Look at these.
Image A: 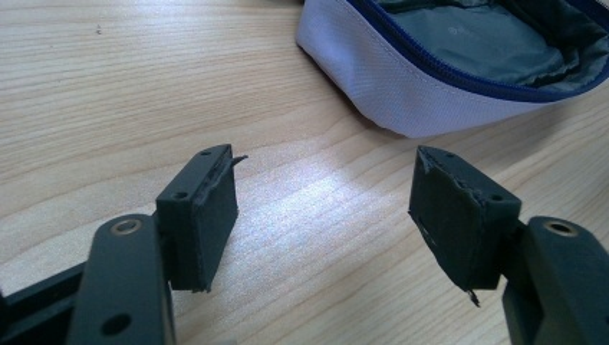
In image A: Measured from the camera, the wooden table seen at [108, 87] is 0.13m away.
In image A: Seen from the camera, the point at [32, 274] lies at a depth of 0.09m.
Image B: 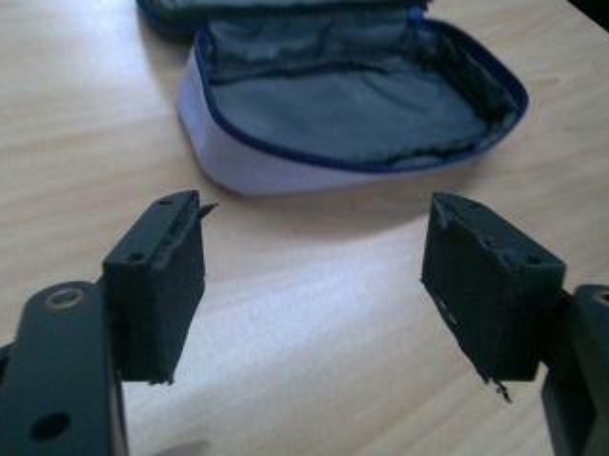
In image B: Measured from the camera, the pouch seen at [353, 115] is 0.28m away.
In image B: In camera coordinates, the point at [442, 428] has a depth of 0.19m.
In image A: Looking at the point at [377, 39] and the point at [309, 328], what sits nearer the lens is the point at [309, 328].
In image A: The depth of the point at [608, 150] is 0.21m.
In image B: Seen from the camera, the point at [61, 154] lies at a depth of 0.21m.
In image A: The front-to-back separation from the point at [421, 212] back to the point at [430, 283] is 0.03m.
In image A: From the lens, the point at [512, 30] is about 0.24m away.
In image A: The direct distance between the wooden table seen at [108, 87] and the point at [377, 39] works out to 0.12m.
